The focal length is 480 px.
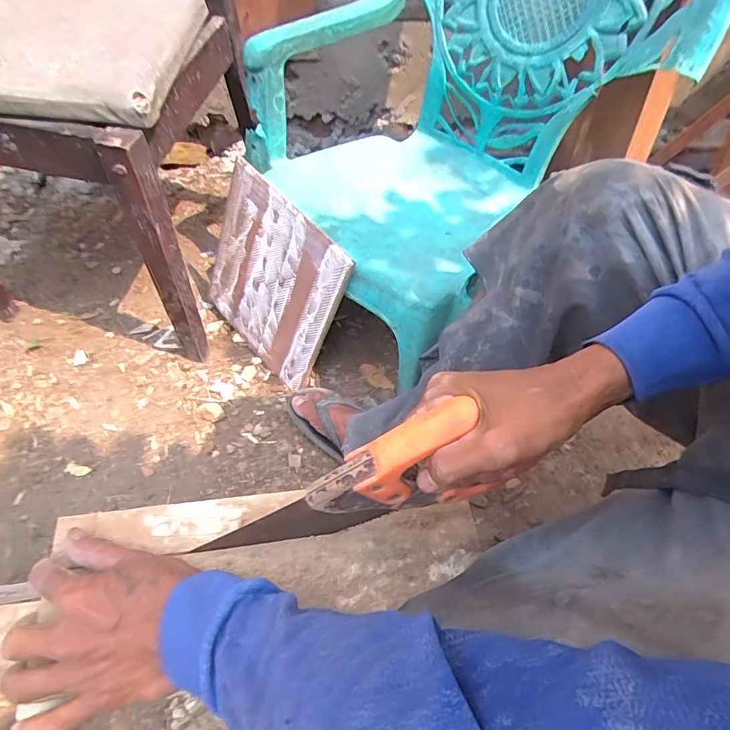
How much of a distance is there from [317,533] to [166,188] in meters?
0.95

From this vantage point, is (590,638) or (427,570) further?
(427,570)

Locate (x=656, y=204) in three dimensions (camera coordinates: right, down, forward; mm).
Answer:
(266, -147, 435)

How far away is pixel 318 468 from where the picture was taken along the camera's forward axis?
0.77 m

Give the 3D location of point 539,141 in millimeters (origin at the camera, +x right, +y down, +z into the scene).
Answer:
(281, -359, 766)

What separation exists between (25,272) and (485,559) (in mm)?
998

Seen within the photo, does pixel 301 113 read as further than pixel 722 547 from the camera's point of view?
Yes

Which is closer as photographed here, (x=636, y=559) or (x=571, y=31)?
(x=636, y=559)

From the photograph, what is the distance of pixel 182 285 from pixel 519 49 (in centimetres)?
63.6

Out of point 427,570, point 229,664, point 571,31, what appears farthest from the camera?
point 571,31

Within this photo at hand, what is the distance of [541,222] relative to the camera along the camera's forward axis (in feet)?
1.64

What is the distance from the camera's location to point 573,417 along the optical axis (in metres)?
0.30

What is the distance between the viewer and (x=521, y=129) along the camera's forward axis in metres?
0.78

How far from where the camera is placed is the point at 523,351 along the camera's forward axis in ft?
1.74

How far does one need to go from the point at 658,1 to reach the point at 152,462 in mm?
973

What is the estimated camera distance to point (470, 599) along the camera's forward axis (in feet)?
1.04

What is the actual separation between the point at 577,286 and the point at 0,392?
87.9 centimetres

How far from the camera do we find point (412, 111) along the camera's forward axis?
4.029 feet

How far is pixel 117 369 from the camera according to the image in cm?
83.9

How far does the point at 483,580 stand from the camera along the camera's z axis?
0.34 metres

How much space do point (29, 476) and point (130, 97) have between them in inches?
21.95

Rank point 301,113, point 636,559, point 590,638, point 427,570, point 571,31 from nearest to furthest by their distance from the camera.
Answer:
1. point 590,638
2. point 636,559
3. point 427,570
4. point 571,31
5. point 301,113

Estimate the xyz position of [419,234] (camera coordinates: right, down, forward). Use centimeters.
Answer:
(8.7, -20.8, 75.9)
